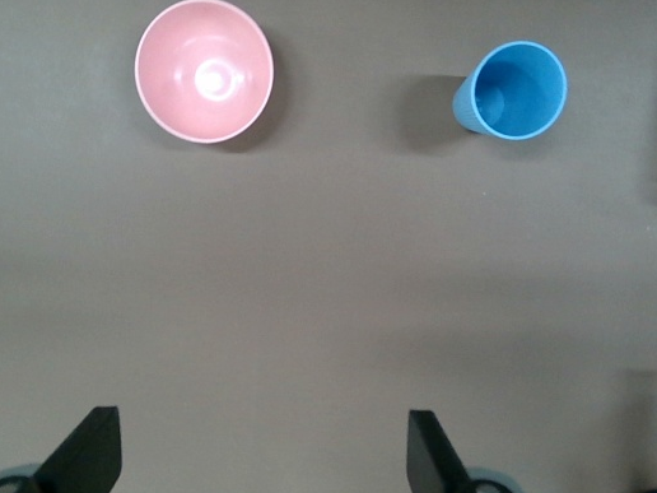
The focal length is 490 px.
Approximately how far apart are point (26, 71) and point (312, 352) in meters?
0.447

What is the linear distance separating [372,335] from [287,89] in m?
0.293

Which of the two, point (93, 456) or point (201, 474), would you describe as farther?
point (201, 474)

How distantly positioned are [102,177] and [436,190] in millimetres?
372

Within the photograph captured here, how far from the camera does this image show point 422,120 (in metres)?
0.538

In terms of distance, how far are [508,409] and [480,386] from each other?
4.6cm

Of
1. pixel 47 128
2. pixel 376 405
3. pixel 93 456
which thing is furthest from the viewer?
pixel 376 405

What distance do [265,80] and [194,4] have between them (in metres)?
0.098

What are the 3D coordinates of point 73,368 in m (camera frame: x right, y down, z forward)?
(-0.306, 0.147, 0.573)

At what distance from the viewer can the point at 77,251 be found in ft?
1.801

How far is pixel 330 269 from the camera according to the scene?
563mm

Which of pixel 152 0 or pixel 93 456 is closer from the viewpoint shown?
pixel 93 456

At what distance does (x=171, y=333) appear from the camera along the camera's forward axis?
0.569 m

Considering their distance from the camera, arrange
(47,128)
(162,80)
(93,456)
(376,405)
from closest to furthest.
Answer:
(93,456) → (162,80) → (47,128) → (376,405)

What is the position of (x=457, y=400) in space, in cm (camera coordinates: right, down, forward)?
(15.3, 18.3, 59.5)

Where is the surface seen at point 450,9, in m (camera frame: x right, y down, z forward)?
(0.127, -0.249, 0.519)

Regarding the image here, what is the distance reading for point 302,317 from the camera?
1.875 ft

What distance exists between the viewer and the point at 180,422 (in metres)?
0.589

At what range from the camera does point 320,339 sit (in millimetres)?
577

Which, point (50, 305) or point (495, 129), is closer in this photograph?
point (495, 129)

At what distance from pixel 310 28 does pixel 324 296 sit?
29.2 cm

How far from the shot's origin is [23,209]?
1.769ft

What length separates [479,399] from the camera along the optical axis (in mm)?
596
